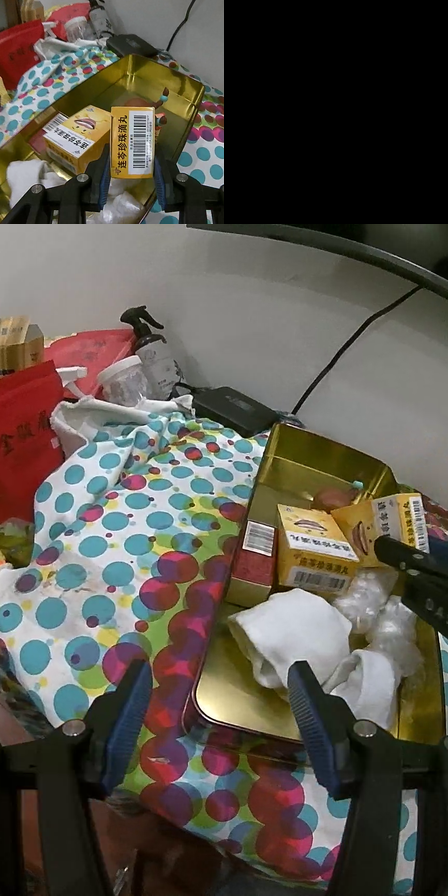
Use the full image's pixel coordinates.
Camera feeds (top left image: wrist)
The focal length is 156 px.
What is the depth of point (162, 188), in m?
0.076
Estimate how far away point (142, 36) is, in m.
0.423
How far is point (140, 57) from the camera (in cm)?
28.0
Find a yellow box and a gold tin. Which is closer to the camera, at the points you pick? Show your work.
Yellow box: pixel (132, 142), depth ~ 10.5 cm
Gold tin: pixel (185, 99), depth ~ 27.7 cm
Compare the depths: 10.5 < 27.7
Closer: yellow box
